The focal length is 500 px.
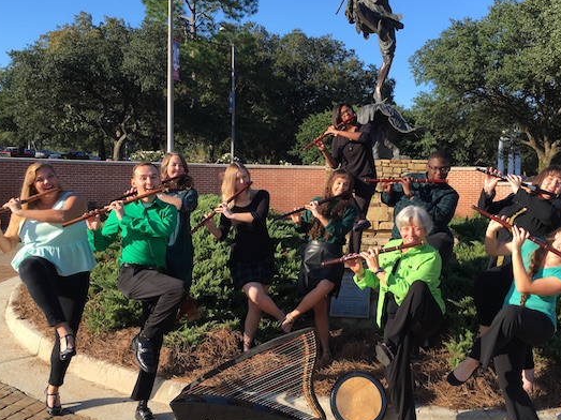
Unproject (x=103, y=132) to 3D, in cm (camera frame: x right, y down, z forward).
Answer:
(-1205, -533, 3455)

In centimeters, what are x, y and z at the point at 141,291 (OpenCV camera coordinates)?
(-94, 55, 345)

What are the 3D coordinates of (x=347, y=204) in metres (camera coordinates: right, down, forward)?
(0.53, -0.05, 3.91)

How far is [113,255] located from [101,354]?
199 cm

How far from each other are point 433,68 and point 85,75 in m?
20.6

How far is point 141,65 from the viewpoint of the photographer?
29.6 meters

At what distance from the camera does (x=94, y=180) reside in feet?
59.7

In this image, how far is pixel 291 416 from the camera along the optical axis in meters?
3.32

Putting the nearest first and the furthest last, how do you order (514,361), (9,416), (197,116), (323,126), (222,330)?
1. (514,361)
2. (9,416)
3. (222,330)
4. (323,126)
5. (197,116)

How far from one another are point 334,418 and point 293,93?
40.4m

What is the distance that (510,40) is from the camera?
75.4 ft

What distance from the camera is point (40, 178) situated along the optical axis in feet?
11.6

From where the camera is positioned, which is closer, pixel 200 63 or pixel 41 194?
pixel 41 194

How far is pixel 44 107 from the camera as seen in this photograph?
106 feet

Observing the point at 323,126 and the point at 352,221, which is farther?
the point at 323,126

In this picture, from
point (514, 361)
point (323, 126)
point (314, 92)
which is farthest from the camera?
point (314, 92)

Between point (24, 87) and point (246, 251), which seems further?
point (24, 87)

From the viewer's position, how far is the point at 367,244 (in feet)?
23.6

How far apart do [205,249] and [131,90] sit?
1154 inches

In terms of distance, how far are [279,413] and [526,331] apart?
1.64 m

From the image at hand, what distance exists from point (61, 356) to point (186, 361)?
3.08 feet

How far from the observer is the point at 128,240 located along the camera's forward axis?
3551 millimetres

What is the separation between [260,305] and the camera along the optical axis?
3.89 metres
